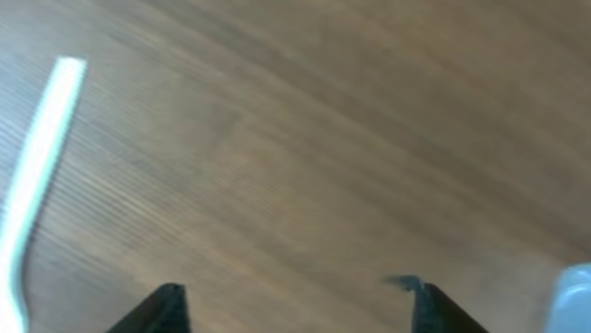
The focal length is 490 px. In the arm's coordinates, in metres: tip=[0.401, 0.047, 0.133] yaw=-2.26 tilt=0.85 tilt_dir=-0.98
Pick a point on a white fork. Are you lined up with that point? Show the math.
White fork: pixel (17, 239)
Going straight down, the gripper lands at: (202, 306)
Offset right in the image ≈ -0.082 m
Offset up in the image ≈ 0.026 m
Image right, in the arm's axes = (cos(yaw), sin(yaw)) = (cos(-2.26), sin(-2.26)) = (-0.636, -0.772)
Image up, in the arm's axes = (-sin(yaw), cos(yaw)) = (0.772, -0.636)
Move = offset right × image right + offset up × image up = -0.082 × (-0.636, -0.772) + 0.026 × (0.772, -0.636) = (0.072, 0.047) m
New position = tip + move = (0.401, 0.047) + (0.072, 0.047) = (0.473, 0.094) m
Distance to move = √(0.072² + 0.047²) = 0.086 m
Lined up (within 0.02 m)? 0.086 ≥ 0.02, so no
